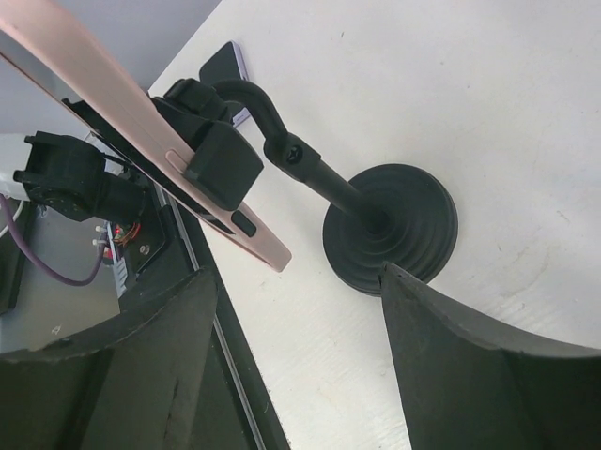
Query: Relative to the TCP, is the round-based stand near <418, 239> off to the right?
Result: Yes.
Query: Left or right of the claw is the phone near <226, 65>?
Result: The phone near <226, 65>? left.
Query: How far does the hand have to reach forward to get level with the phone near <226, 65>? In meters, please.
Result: The phone near <226, 65> is 0.415 m ahead.
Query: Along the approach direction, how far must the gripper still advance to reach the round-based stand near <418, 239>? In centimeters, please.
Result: The round-based stand near <418, 239> is 9.3 cm ahead.
